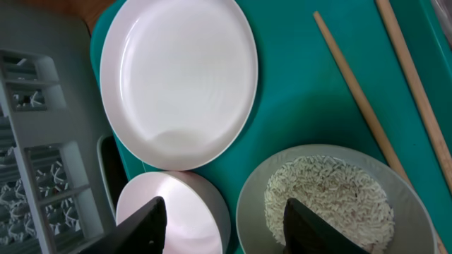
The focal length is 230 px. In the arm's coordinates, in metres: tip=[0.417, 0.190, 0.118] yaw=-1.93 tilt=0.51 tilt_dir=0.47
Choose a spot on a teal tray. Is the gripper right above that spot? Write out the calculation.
Teal tray: at (305, 113)
Spot straight below the gripper: (269, 161)
Offset right in the image: about 0.024 m
Offset up in the image: about 0.037 m
Image right, in the arm's axes = (cos(yaw), sin(yaw)) = (cos(-1.93), sin(-1.93)) = (-0.352, -0.936)
Image up, in the arm's axes = (-sin(yaw), cos(yaw)) = (0.936, -0.352)
Move = offset right * image right + offset up * image up = 0.024 * (-0.352, -0.936) + 0.037 * (0.936, -0.352) = (0.026, -0.035) m
Goal = tip + move = (0.417, 0.190) + (0.026, -0.035) = (0.443, 0.155) m
Distance to move = sqrt(0.026^2 + (-0.035)^2) = 0.044 m
Lined up (within 0.02 m)? 0.044 >= 0.02, so no
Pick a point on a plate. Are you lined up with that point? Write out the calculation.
Plate: at (179, 59)
Spot straight below the gripper: (269, 161)
Offset right in the image: about -0.101 m
Offset up in the image: about 0.090 m
Image right, in the arm's axes = (cos(yaw), sin(yaw)) = (cos(-1.93), sin(-1.93)) = (-0.352, -0.936)
Image up, in the arm's axes = (-sin(yaw), cos(yaw)) = (0.936, -0.352)
Move = offset right * image right + offset up * image up = -0.101 * (-0.352, -0.936) + 0.090 * (0.936, -0.352) = (0.120, 0.063) m
Goal = tip + move = (0.417, 0.190) + (0.120, 0.063) = (0.537, 0.253) m
Distance to move = sqrt(0.120^2 + 0.063^2) = 0.136 m
Lined up (within 0.02 m)? 0.136 >= 0.02, so no
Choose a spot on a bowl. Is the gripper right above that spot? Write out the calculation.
Bowl: at (414, 239)
Spot straight below the gripper: (269, 161)
Offset right in the image: about 0.096 m
Offset up in the image: about -0.045 m
Image right, in the arm's axes = (cos(yaw), sin(yaw)) = (cos(-1.93), sin(-1.93)) = (-0.352, -0.936)
Image up, in the arm's axes = (-sin(yaw), cos(yaw)) = (0.936, -0.352)
Move = offset right * image right + offset up * image up = 0.096 * (-0.352, -0.936) + (-0.045) * (0.936, -0.352) = (-0.076, -0.074) m
Goal = tip + move = (0.417, 0.190) + (-0.076, -0.074) = (0.341, 0.116) m
Distance to move = sqrt((-0.076)^2 + (-0.074)^2) = 0.106 m
Lined up (within 0.02 m)? 0.106 >= 0.02, so no
